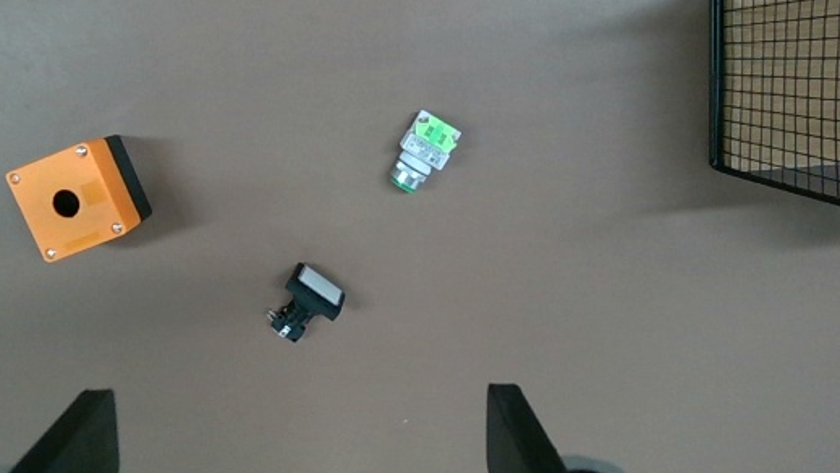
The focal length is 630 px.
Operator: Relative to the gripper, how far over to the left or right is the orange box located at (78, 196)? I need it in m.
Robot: 0.195 metres to the left
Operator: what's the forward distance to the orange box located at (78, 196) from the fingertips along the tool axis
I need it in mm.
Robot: Around 317 millimetres
